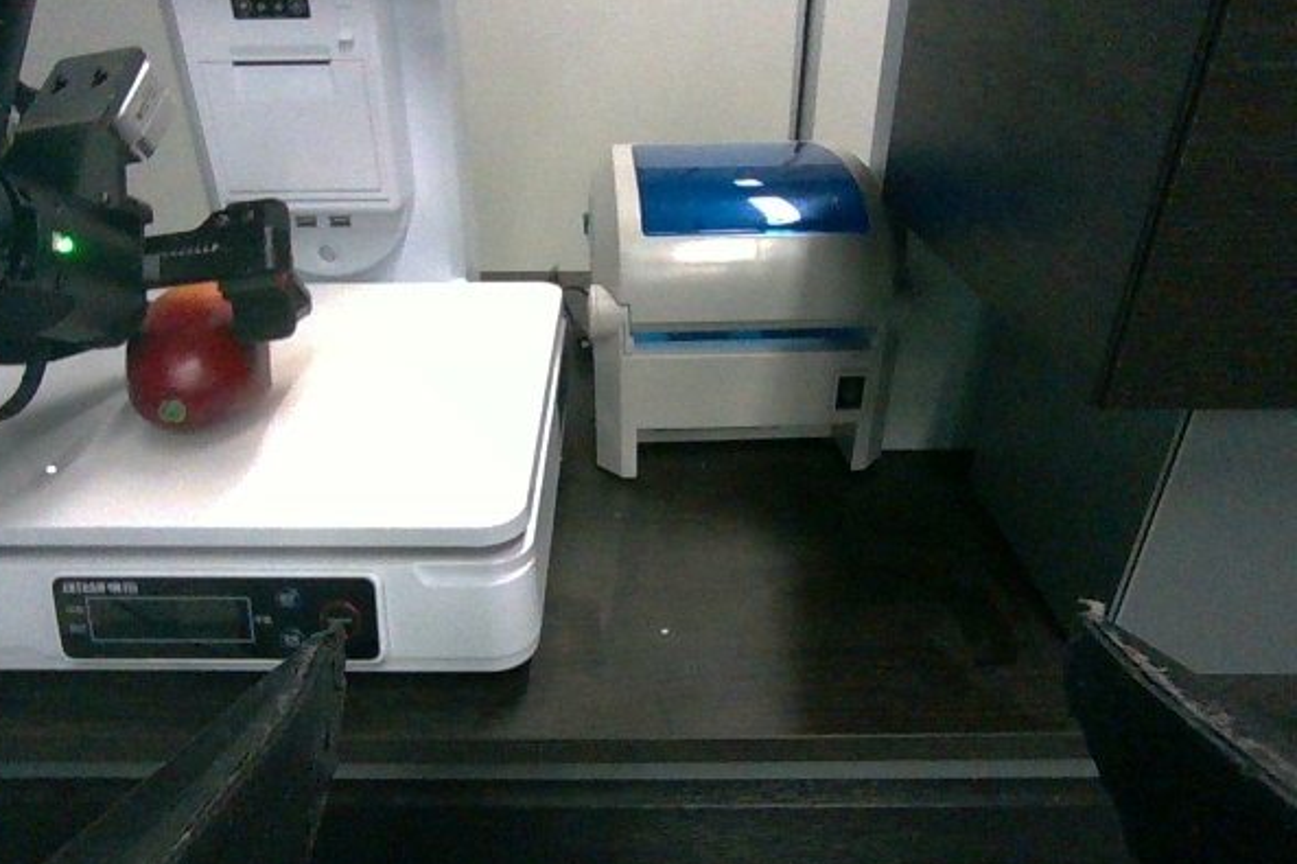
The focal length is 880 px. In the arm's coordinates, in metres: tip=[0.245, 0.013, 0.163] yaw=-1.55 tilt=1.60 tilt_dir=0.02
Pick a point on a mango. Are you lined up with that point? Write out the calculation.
Mango: at (193, 366)
Going straight down, the gripper lands: below the picture
Offset right in the picture ~ -0.187 m
Offset up in the picture ~ 0.263 m
Picture right, in the arm's axes = (cos(yaw), sin(yaw)) = (cos(-1.55), sin(-1.55)) = (0.021, -1.000)
Picture up, in the arm's axes = (-sin(yaw), cos(yaw)) = (1.000, 0.021)
Move = offset right * picture right + offset up * picture up = -0.187 * (0.021, -1.000) + 0.263 * (1.000, 0.021) = (0.259, 0.193) m
Target = tip + move = (0.245, 0.013) + (0.259, 0.193) = (0.504, 0.206) m
Length of the move = sqrt(0.259**2 + 0.193**2) = 0.323 m
Lined up (within 0.02 m)? 0.323 >= 0.02, so no
